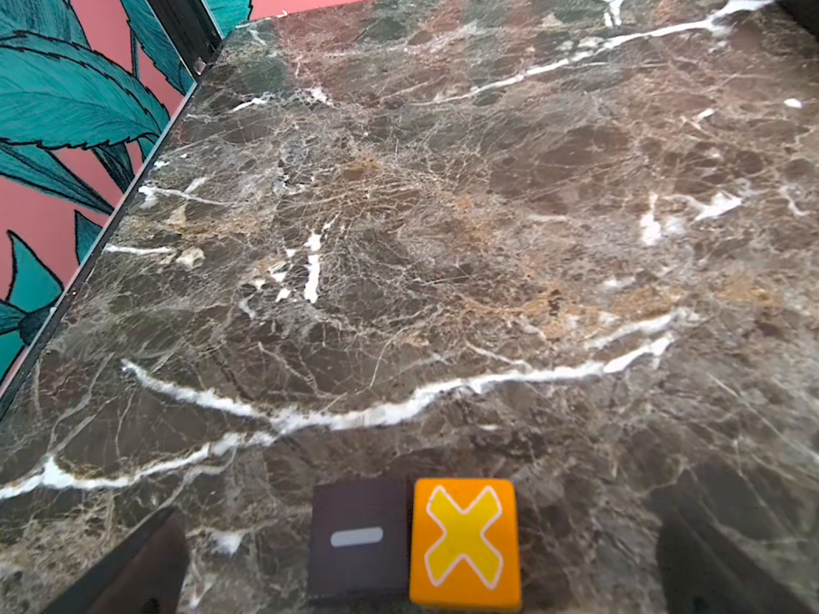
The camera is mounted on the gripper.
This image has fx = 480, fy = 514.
Left or right: which way must the jaws travel to line up with the cube at pixel (462, 573)? right
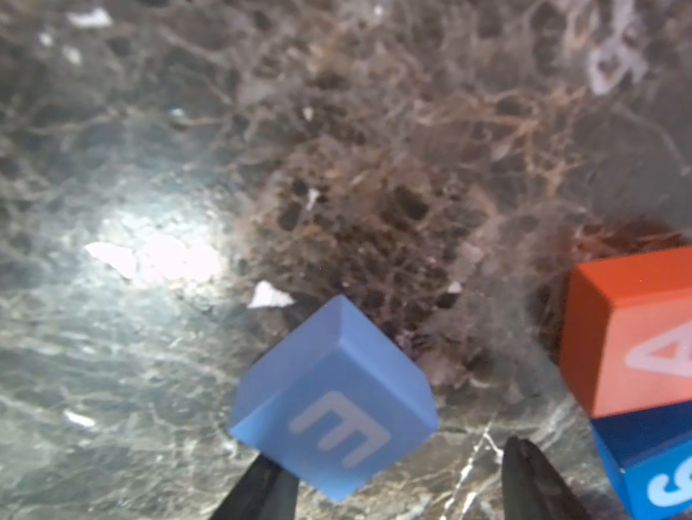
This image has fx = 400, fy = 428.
Left or right: which way must the jaws travel to line up with the cube at pixel (670, 449)? right
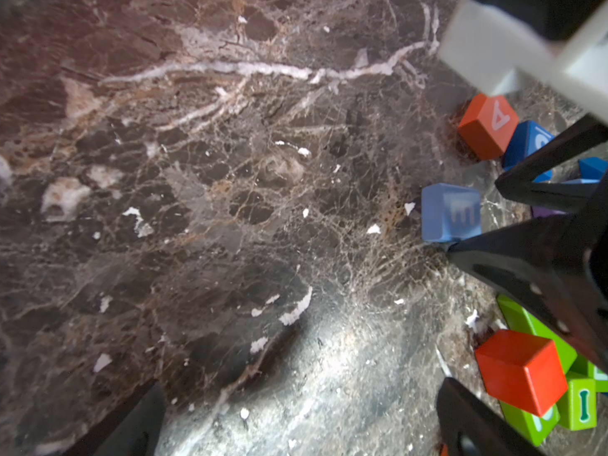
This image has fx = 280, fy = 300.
Left or right: which way must the jaws travel to line up with the blue cube at pixel (457, 224)? right
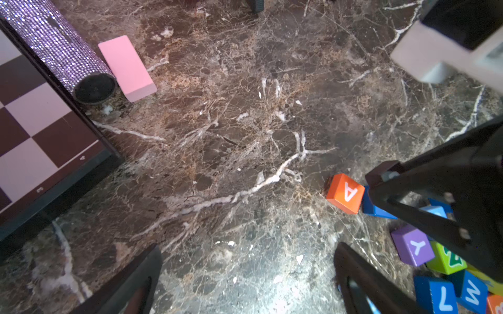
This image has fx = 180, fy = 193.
Left or right: which way must the jaws travel to line up with the glittery purple cylinder? left
